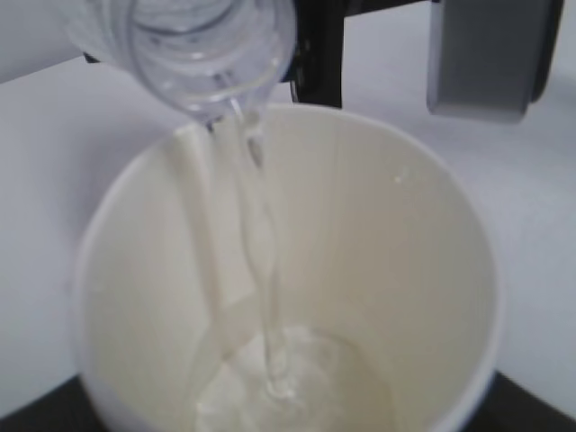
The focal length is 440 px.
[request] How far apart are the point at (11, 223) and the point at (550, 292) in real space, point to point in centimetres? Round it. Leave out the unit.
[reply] 29
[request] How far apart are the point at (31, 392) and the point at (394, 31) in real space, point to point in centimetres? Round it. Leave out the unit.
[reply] 43
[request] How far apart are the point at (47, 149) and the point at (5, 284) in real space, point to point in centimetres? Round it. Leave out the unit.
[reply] 12
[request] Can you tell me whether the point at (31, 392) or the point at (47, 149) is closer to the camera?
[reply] point at (31, 392)
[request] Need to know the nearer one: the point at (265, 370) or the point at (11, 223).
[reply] point at (265, 370)
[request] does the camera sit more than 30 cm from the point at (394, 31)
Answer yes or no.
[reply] yes
